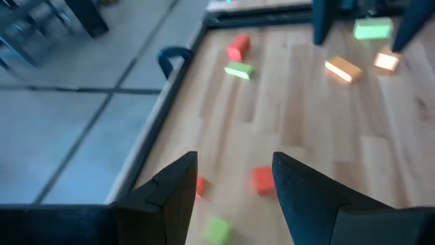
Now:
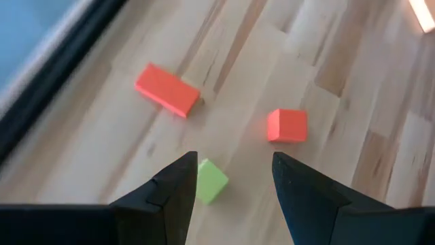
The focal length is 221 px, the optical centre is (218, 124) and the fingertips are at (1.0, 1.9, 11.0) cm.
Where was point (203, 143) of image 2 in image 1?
[215, 211]
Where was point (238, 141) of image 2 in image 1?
[238, 201]
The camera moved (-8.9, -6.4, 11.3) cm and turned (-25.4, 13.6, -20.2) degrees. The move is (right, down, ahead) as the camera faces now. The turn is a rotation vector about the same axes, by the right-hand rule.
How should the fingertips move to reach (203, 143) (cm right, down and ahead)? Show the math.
Match in image 1: (215, 211)
Lens distortion: small
Without the rotation = (215, 211) rotated by (25.4, -13.6, 20.2) degrees = (151, 96)
Parallax in x = 151 - 203 = -52 px
Pixels from centre = 151 - 218 = -67 px
Depth = (focal length × move right - pixels from centre × move ahead) / parallax = (221 × (-8.9) - (-67) × 11.3) / (-52) = (-1966.9 - (-757.1)) / (-52) = -1209.8 / (-52) = 23.3 cm
Right of the camera = (x - centre x) × depth / focal length = (203 - 218) × 23.3 / 221 = -1.6 cm
Down from the camera = (y - centre y) × depth / focal length = (143 - 124) × 23.3 / 221 = 2.0 cm
Offset = (right, down, depth) - fingertips = (-1.6, 2.0, 23.3) - (1.0, 1.9, 11.0) = (-2.6, 0.1, 12.3) cm
Between the fingers? no
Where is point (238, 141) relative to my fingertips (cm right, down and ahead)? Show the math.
Match in image 1: (238, 201)
Lens distortion: small
Without the rotation = (238, 201) rotated by (25.4, -13.6, 20.2) degrees = (176, 95)
Parallax in x = 176 - 238 = -62 px
Pixels from centre = 176 - 218 = -42 px
Depth = (focal length × move right - pixels from centre × move ahead) / parallax = (221 × (-8.9) - (-42) × 11.3) / (-62) = (-1966.9 - (-474.6)) / (-62) = -1492.3 / (-62) = 24.1 cm
Right of the camera = (x - centre x) × depth / focal length = (238 - 218) × 24.1 / 221 = 2.2 cm
Down from the camera = (y - centre y) × depth / focal length = (141 - 124) × 24.1 / 221 = 1.9 cm
Offset = (right, down, depth) - fingertips = (2.2, 1.9, 24.1) - (1.0, 1.9, 11.0) = (1.2, 0.0, 13.1) cm
Between the fingers? no
